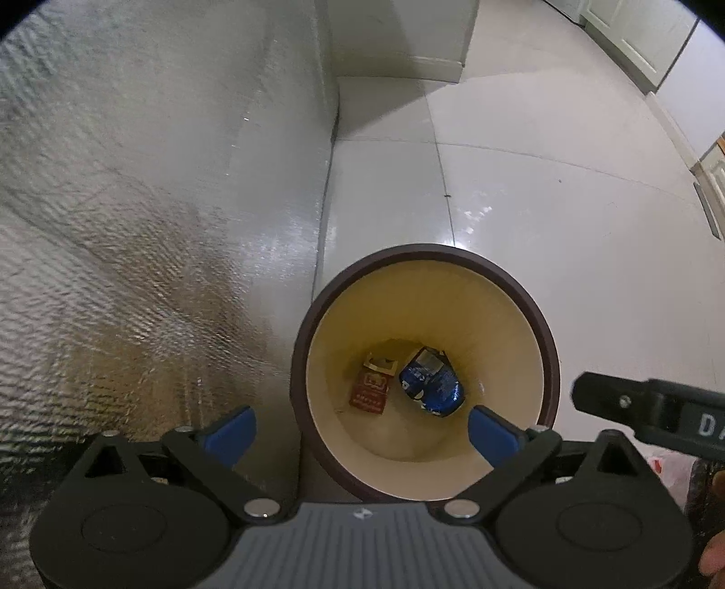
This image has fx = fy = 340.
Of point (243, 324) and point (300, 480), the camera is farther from point (300, 480).
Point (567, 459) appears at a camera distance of 7.8 cm.
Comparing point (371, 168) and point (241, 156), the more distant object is point (371, 168).
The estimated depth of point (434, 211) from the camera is 63.1 cm.
